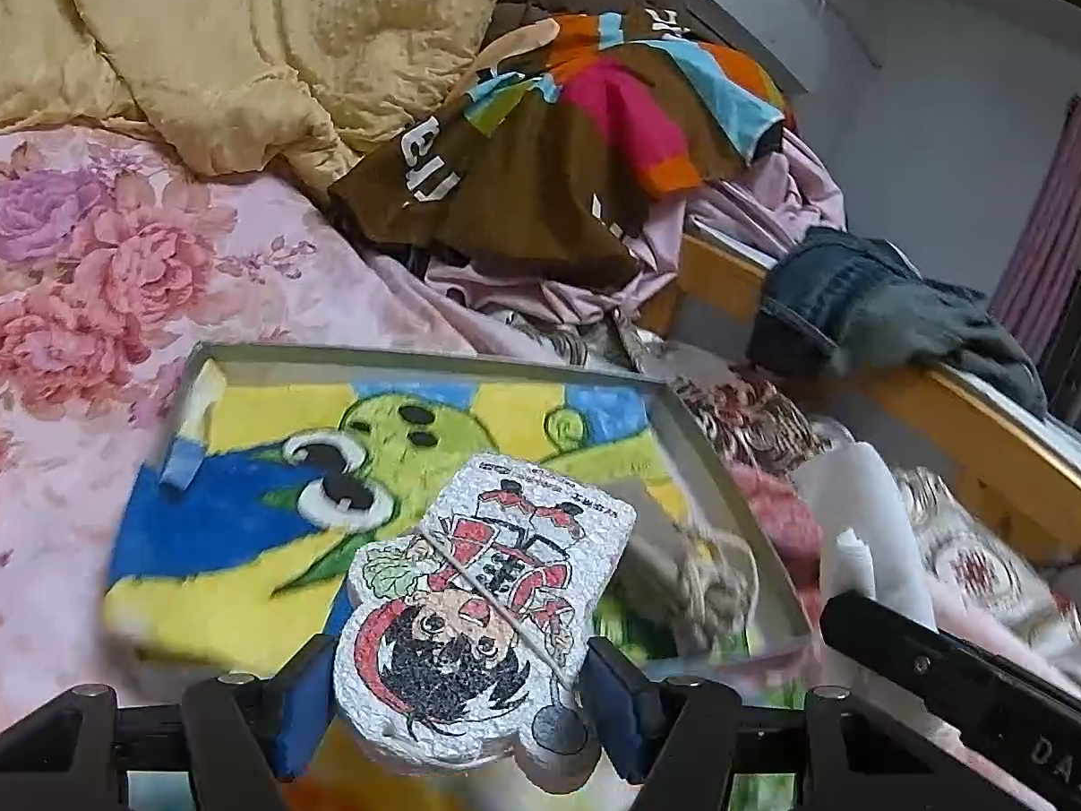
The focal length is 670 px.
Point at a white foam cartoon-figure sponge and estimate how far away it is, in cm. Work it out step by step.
Location: (482, 618)
Opposite edges: (349, 597), (593, 635)
Apparent span = sqrt((593 - 349)^2 + (635 - 597)^2) = 247 px
Actual span: about 5.9 cm
Distance from the camera = focal length * actual span / apparent span = 670 * 5.9 / 247 = 16.0 cm
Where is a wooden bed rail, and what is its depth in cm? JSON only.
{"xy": [992, 448], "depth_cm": 43.3}
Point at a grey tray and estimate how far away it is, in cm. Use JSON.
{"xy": [419, 363], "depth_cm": 46.7}
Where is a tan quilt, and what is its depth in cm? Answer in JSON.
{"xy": [97, 9], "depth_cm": 53.0}
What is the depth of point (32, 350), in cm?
43.3
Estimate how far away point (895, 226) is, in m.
2.25
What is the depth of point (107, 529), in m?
0.33
